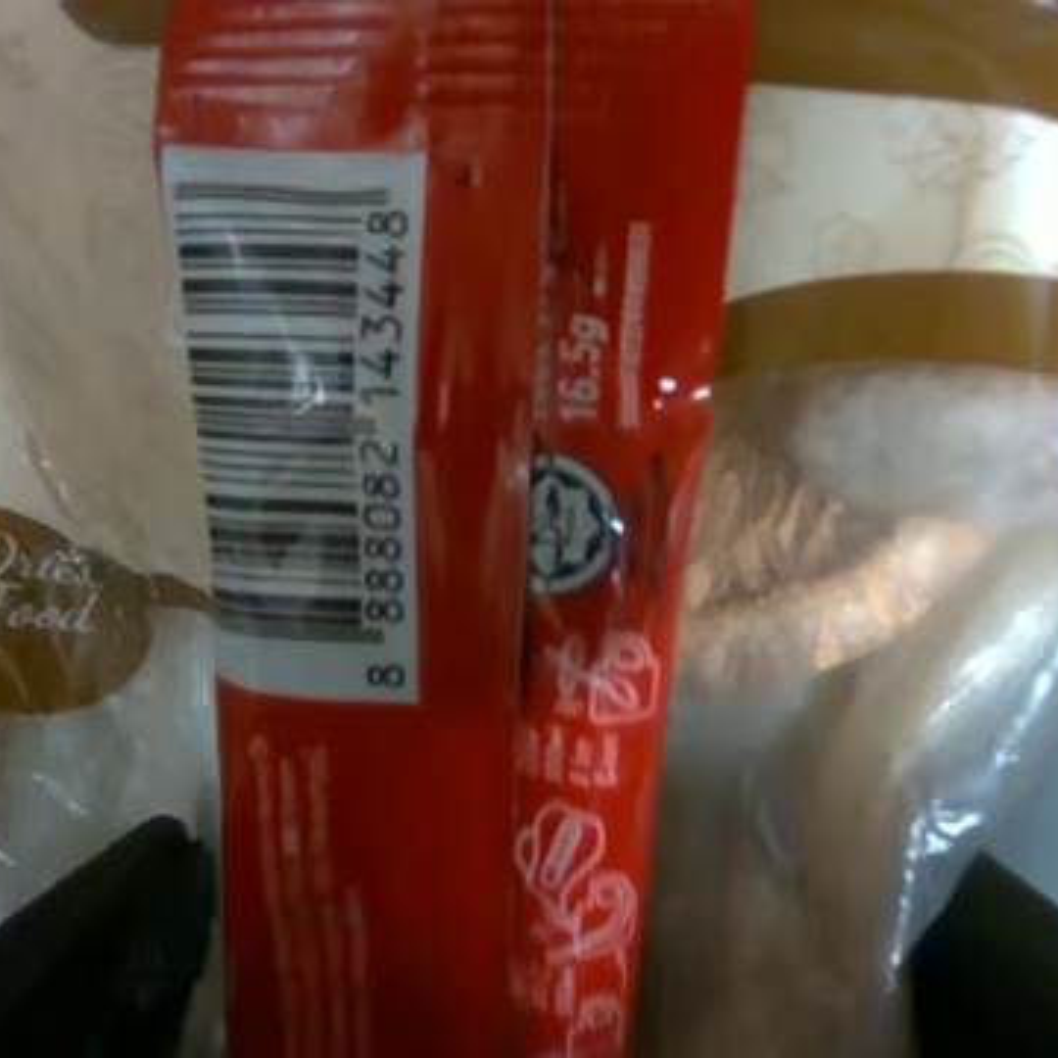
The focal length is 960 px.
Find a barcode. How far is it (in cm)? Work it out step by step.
Pixel: (295, 221)
Edge pixels: (287, 694), (294, 153)
Span in pixels = sqrt((294 - 287)^2 + (694 - 153)^2) = 541 px
True span ≈ 3.5 cm
Depth = focal length * true span / span in pixels = 960 * 3.5 / 541 = 6.2 cm
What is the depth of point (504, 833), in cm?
6.6
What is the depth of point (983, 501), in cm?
7.4
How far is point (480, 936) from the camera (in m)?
0.068
